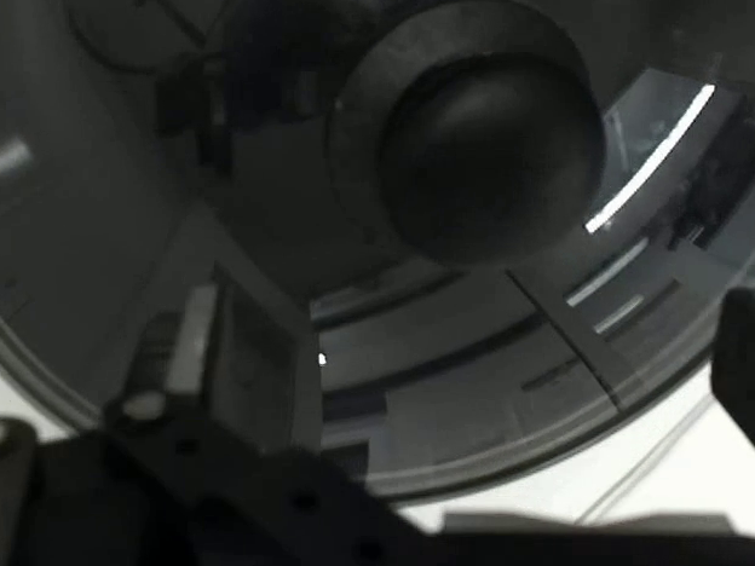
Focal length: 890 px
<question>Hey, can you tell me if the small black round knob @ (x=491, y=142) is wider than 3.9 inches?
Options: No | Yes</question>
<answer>No</answer>
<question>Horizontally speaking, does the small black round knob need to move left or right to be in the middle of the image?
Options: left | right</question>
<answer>left</answer>
